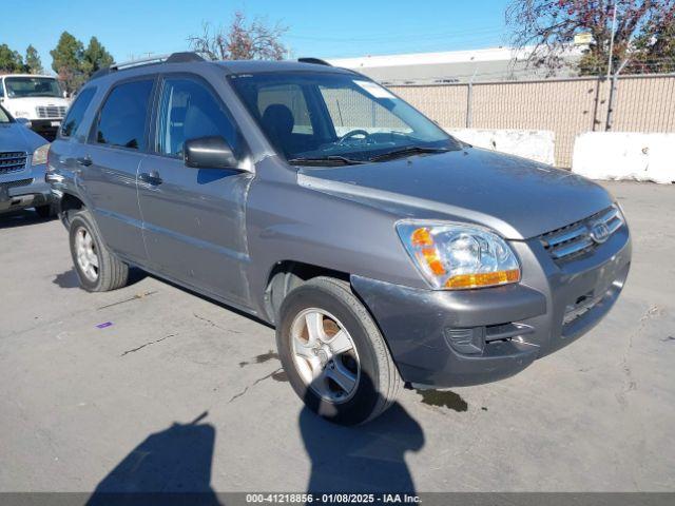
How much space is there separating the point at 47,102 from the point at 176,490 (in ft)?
60.7

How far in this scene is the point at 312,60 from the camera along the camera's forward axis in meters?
4.91

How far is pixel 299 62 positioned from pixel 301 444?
2.90 metres

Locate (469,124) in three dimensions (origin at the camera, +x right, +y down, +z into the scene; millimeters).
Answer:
(3637, -3521, 15547)

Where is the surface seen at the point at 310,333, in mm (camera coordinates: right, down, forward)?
(-148, 445, 3117)

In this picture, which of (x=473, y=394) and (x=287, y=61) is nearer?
(x=473, y=394)

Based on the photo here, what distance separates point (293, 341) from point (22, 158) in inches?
270

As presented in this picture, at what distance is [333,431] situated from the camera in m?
3.06

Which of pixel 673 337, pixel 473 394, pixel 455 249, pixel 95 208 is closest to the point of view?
pixel 455 249

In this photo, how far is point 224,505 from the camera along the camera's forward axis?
8.38ft

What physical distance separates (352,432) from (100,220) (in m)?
3.04

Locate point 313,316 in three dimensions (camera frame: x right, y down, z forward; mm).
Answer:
(-129, 347, 3076)

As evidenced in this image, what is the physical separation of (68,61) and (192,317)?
60.9m

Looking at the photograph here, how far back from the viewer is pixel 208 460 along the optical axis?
286 centimetres

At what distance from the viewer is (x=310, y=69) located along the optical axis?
424 cm

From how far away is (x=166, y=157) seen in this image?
3963 mm

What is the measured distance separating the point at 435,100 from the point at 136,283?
41.1 ft

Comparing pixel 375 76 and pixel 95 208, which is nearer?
pixel 95 208

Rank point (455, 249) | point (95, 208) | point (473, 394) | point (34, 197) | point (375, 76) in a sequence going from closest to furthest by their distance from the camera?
1. point (455, 249)
2. point (473, 394)
3. point (95, 208)
4. point (34, 197)
5. point (375, 76)

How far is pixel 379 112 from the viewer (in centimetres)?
426

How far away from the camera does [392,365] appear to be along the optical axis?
281 centimetres

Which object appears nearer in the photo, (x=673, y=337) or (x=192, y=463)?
(x=192, y=463)

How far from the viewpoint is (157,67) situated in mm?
4273
